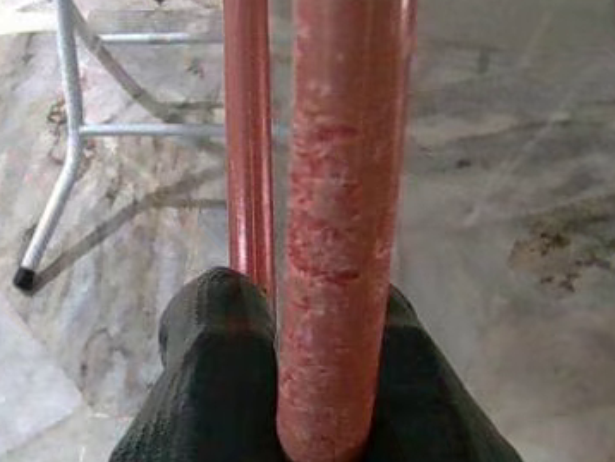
Looking from the camera, how much further away is pixel (574, 364) than pixel (492, 442)?
=> 84.9 centimetres
How far is pixel (528, 227) from me, looking through this camera?
=> 103.4 centimetres
Quick one: depth of pixel (86, 237)?
=> 102.4 centimetres
Depth to pixel (526, 416), please.
=> 86.8 centimetres
In three-dimensional space, how far apart are pixel (528, 227) and pixel (567, 249)?
=> 6.1 centimetres
What depth does the camera see pixel (554, 315) at?
=> 94.8 centimetres
Work out how far pixel (567, 249) is from the camera's viewpoint.
=> 100.9 centimetres
